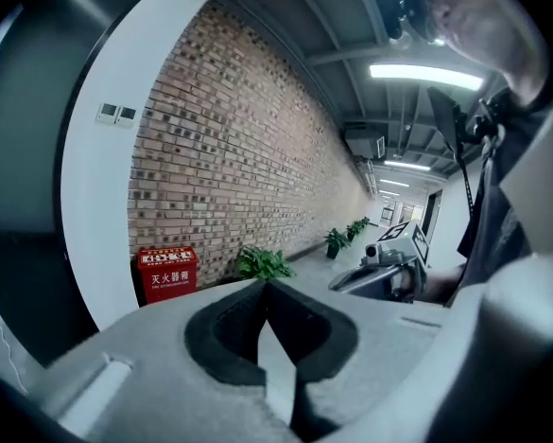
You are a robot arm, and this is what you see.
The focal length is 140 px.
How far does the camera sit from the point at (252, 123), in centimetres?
107.7
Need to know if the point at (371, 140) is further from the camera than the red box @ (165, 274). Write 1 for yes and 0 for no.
1
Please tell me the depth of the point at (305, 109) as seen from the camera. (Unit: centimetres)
157.3
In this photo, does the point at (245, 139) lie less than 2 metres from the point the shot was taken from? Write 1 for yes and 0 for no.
1
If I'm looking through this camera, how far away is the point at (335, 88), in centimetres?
168.6
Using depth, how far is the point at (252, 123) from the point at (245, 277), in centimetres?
133.9
